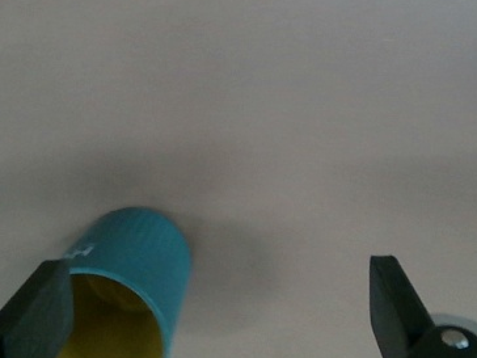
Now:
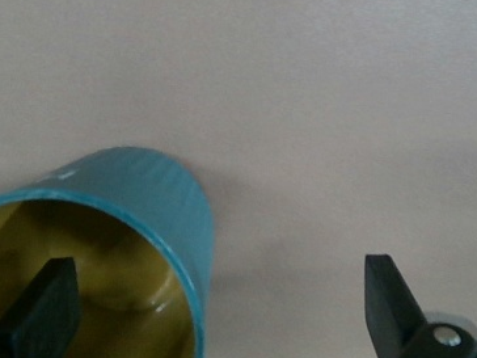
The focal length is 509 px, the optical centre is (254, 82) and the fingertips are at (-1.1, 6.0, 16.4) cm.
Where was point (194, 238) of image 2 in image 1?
[172, 283]
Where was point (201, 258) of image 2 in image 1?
[174, 299]
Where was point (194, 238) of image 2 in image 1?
[172, 283]
